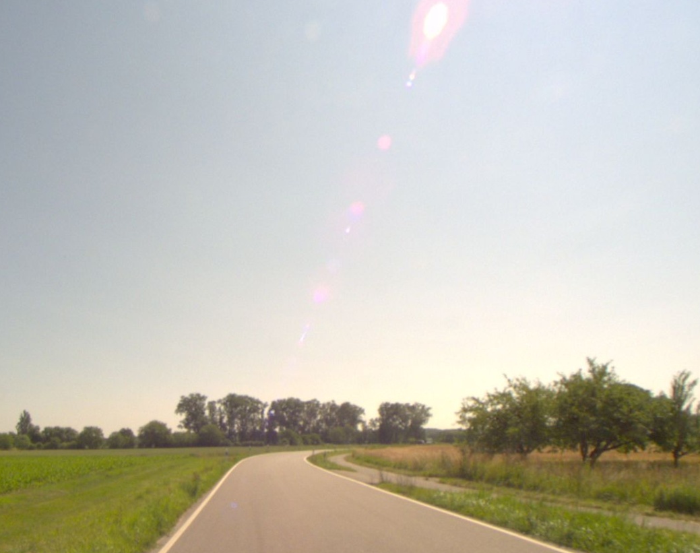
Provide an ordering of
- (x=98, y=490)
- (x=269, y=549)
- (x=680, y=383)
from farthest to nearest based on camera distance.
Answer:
(x=680, y=383), (x=98, y=490), (x=269, y=549)

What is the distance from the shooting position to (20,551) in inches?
460

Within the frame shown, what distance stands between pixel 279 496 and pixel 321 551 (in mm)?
9339

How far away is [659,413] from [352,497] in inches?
916

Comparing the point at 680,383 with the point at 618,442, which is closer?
the point at 680,383

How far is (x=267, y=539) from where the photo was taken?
9.71 metres

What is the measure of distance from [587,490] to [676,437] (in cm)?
1538

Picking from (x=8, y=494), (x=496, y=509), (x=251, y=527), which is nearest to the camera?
(x=251, y=527)

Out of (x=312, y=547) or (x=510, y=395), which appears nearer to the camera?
(x=312, y=547)

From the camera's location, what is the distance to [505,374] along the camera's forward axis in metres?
36.6

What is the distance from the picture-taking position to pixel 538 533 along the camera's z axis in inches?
397

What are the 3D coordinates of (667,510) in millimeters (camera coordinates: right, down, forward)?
(8004, 5918, 15885)

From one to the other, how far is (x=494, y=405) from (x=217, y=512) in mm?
25561

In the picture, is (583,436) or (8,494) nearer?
(8,494)

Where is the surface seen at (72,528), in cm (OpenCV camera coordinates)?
(-776, 679, 1523)

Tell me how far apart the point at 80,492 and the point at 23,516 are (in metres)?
8.66

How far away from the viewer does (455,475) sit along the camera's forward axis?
2744cm

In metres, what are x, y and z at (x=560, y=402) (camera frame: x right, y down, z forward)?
(11.12, 6.80, 34.23)

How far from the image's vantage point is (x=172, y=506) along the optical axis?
40.6 feet

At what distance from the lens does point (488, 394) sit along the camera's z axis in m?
36.7

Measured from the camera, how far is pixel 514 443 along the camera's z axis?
32.6 metres

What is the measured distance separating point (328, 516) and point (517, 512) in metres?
3.85

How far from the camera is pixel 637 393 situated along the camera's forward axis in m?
35.0
